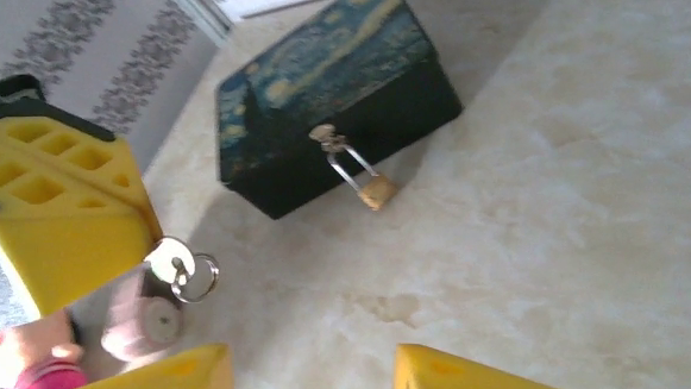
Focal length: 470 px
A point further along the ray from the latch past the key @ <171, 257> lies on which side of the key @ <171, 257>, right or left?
left
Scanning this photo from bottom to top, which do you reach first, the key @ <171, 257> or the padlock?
the key
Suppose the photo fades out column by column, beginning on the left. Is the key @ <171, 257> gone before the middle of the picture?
yes
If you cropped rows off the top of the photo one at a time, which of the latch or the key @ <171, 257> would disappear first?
the latch
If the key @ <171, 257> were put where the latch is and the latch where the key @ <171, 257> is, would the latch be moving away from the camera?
no
